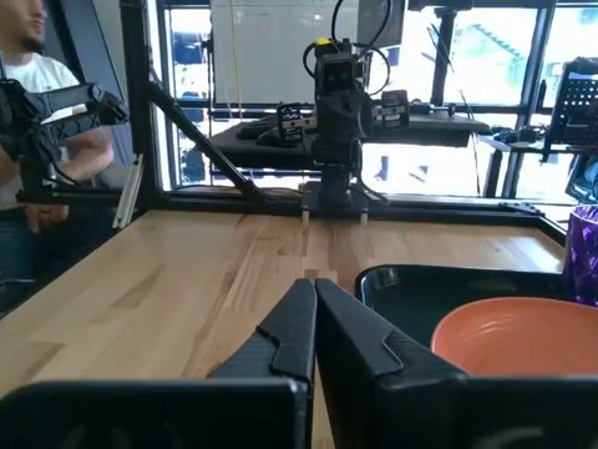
Operator: Camera-to-pixel (x=111, y=253) range? Answer in a sentence.
Robot: The camera depth at pixel (x=111, y=253) is 0.579 m.
Operator: How far does the camera sit from the plate at pixel (x=551, y=337)? Answer in a sentence.
Robot: The plate at pixel (x=551, y=337) lies at roughly 0.405 m from the camera.
Operator: At what distance from the camera does pixel (x=303, y=246) appear? Answer in a sentence.
Robot: The range from the camera to pixel (x=303, y=246) is 0.633 m.
Operator: How much distance lies between the plate at pixel (x=551, y=337) and pixel (x=37, y=205), point to point? Answer in a sentence.
Robot: The distance from the plate at pixel (x=551, y=337) to pixel (x=37, y=205) is 0.902 m.
Operator: Is it the case that pixel (x=185, y=30) is closer to the camera than pixel (x=175, y=228)? (yes/no)
Robot: no
Operator: I need to know which is nearer the camera, pixel (x=37, y=205) or pixel (x=89, y=39). Answer in a sentence.
Robot: Between pixel (x=89, y=39) and pixel (x=37, y=205), the nearer to the camera turns out to be pixel (x=37, y=205).
Operator: Give me the depth of pixel (x=182, y=122). Answer in a sentence.
Robot: From where the picture was taken, pixel (x=182, y=122) is about 0.730 m away.
